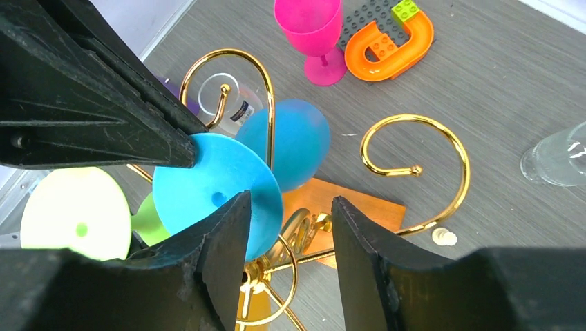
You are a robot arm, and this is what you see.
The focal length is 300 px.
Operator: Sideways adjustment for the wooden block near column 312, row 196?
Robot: 0.03m right
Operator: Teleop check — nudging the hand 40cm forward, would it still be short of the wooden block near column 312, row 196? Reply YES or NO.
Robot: NO
